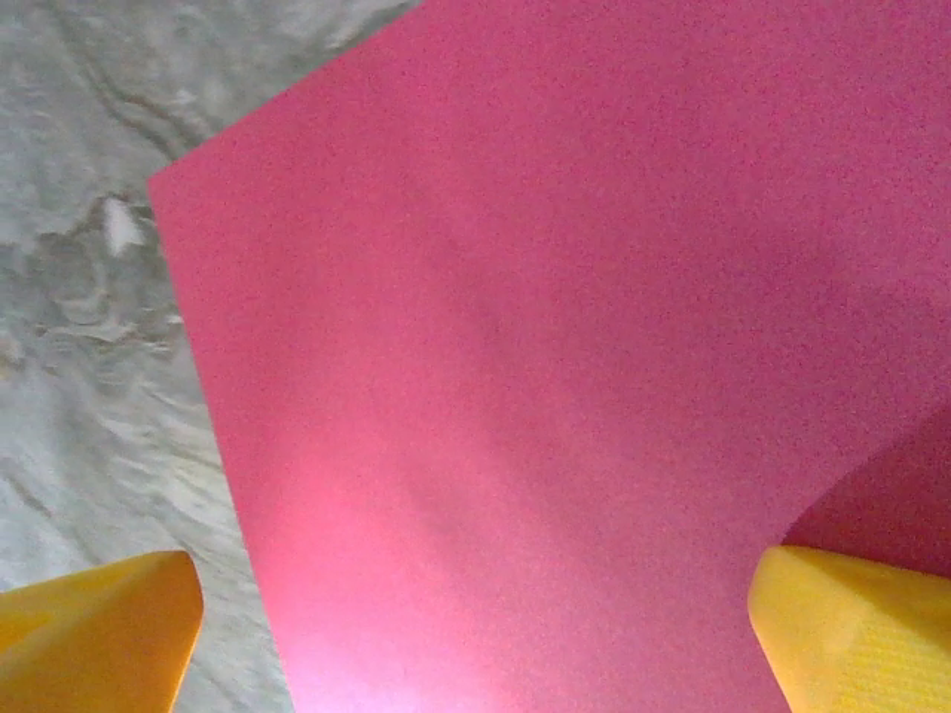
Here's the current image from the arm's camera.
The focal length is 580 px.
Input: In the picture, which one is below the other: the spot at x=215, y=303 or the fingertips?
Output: the fingertips
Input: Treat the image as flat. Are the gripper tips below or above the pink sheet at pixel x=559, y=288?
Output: below
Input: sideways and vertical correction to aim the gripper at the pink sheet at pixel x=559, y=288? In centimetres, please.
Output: 1.3 cm to the right, then 3.9 cm up
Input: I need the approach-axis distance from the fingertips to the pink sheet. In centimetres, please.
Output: 2.8 cm
